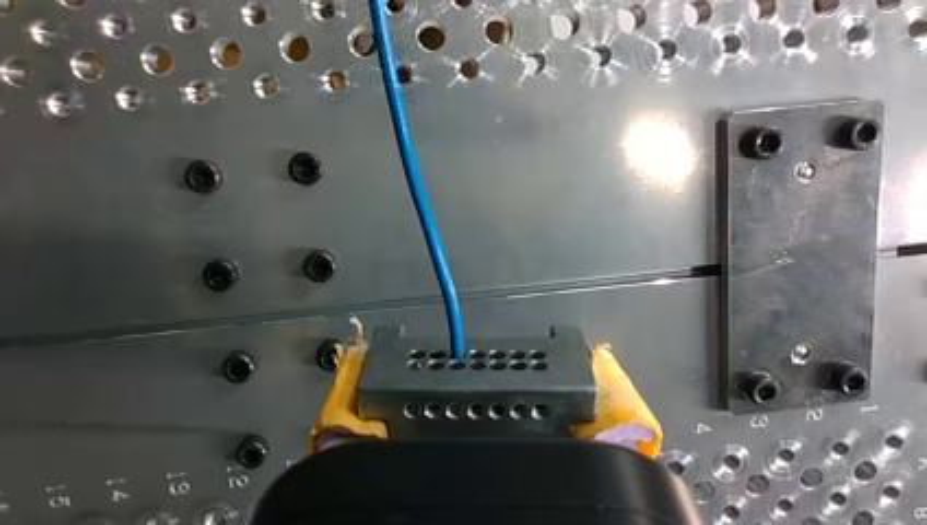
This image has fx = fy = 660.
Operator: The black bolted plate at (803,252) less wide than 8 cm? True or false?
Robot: true
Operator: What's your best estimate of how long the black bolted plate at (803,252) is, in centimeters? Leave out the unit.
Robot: 9.9
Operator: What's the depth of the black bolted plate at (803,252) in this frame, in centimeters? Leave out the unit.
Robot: 21.3
